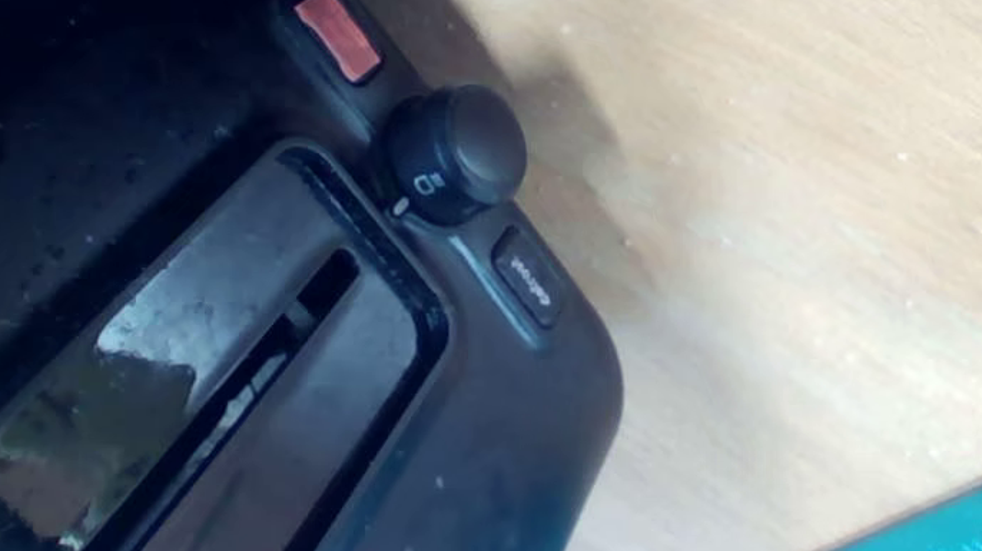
How far should the jaws open to grab the round knob? Reply in plain English.
Around 37 mm, I'd say.
Give me the depth of the red button. Reply in plain English.
The camera is 281 mm from the red button.
